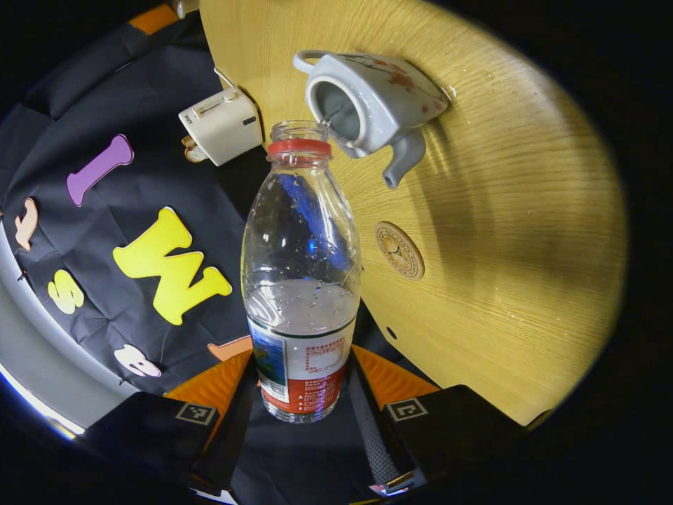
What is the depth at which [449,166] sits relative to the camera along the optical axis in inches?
5.86

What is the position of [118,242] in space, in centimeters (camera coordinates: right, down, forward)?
(-69.4, -4.5, 46.6)

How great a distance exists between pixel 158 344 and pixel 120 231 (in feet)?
1.633

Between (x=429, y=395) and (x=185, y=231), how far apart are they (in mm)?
667

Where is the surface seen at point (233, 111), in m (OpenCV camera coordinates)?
(-0.188, -0.320, 0.322)

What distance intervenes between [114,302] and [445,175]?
1006mm

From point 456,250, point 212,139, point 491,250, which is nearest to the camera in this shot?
point 491,250

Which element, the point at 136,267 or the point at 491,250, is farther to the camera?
the point at 136,267

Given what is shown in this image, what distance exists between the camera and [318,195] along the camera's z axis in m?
0.091

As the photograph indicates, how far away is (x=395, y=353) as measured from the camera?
0.808 metres

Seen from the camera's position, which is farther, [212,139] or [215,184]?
[215,184]

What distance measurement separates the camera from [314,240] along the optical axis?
0.292 feet

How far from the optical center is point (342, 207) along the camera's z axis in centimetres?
9.8

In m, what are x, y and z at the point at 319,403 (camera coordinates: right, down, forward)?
(-0.006, 0.105, 0.108)

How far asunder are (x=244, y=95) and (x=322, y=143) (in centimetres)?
42.3

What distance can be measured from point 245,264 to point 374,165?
208 millimetres

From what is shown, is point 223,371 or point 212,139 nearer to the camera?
point 223,371

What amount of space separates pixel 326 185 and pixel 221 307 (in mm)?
668

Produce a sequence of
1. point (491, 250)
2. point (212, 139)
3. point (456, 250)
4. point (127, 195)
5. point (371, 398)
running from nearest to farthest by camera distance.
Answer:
point (371, 398) < point (491, 250) < point (456, 250) < point (212, 139) < point (127, 195)

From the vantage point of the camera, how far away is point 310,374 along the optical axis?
0.098 meters

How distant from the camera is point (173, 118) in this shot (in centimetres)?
43.8

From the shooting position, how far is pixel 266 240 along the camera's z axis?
3.50 inches

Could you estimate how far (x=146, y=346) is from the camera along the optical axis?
57.0cm
